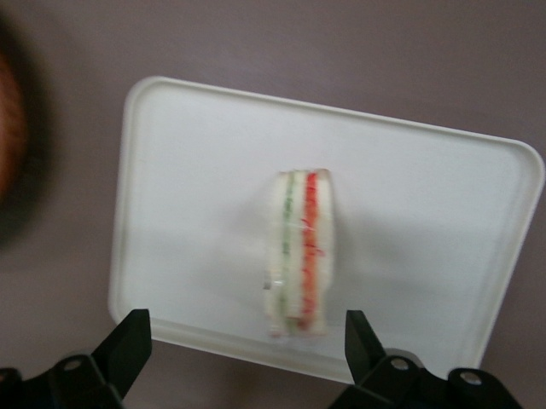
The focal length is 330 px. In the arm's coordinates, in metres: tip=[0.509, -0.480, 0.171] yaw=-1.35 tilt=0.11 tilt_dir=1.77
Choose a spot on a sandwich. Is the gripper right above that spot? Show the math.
Sandwich: pixel (300, 251)
Going straight down, the gripper lands at: (272, 254)
Gap right in the image ≈ 0.022 m
Gap up in the image ≈ 0.002 m
Image right, in the arm's axes = (cos(yaw), sin(yaw)) = (cos(-1.35), sin(-1.35)) = (0.219, -0.976)
Image up, in the arm's axes = (-sin(yaw), cos(yaw)) = (0.976, 0.219)
Move = gap right × image right + gap up × image up = 0.022 × (0.219, -0.976) + 0.002 × (0.976, 0.219) = (0.007, -0.021) m
Target = tip + move = (0.509, -0.480) + (0.007, -0.021) = (0.516, -0.501) m
Length of the move = √(0.007² + (-0.021)²) = 0.022 m
Lined up (within 0.02 m)? 0.022 ≥ 0.02, so no
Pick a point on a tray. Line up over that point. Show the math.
Tray: pixel (188, 153)
Going straight down, the gripper lands at: (272, 254)
Gap right in the image ≈ -0.089 m
Gap up in the image ≈ 0.079 m
Image right, in the arm's axes = (cos(yaw), sin(yaw)) = (cos(-1.35), sin(-1.35)) = (0.219, -0.976)
Image up, in the arm's axes = (-sin(yaw), cos(yaw)) = (0.976, 0.219)
Move = gap right × image right + gap up × image up = -0.089 × (0.219, -0.976) + 0.079 × (0.976, 0.219) = (0.058, 0.104) m
Target = tip + move = (0.509, -0.480) + (0.058, 0.104) = (0.567, -0.376) m
Length of the move = √(0.058² + 0.104²) = 0.119 m
Lined up already (within 0.02 m)? 0.119 ≥ 0.02, so no
